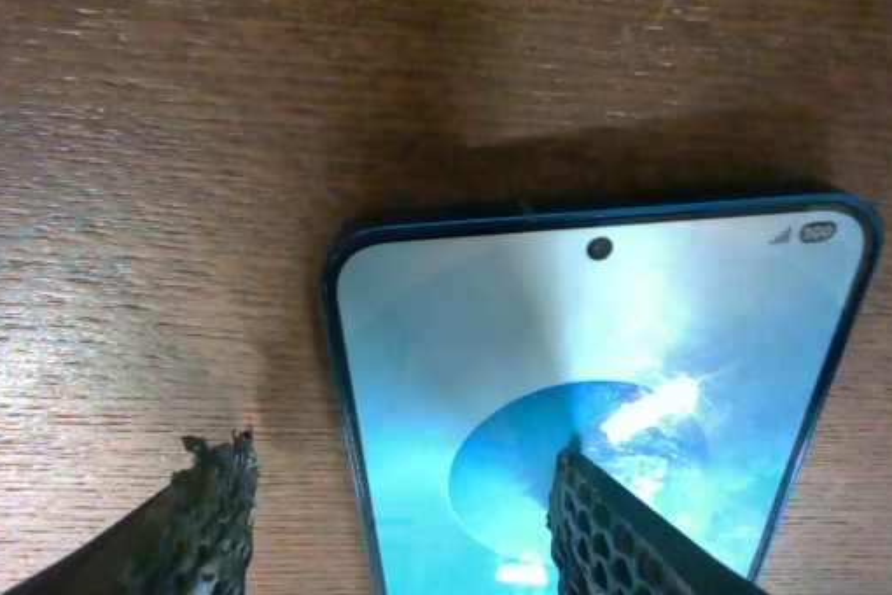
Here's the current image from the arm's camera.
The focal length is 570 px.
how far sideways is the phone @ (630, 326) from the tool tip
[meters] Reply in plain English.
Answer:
The lateral offset of the phone @ (630, 326) from the gripper fingertips is 0.033 m right.
